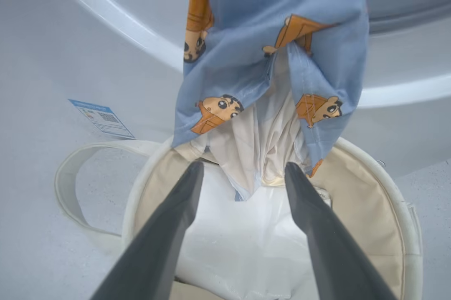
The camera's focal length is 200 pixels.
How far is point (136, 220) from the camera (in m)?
0.200
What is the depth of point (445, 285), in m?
0.401
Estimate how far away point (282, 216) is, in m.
0.345
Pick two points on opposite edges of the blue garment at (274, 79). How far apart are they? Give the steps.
Actual size: about 15.6 cm
Edges: (184, 68), (360, 90)
Size in the image = sqrt((360 - 184)^2 + (90 - 68)^2) = 177 px
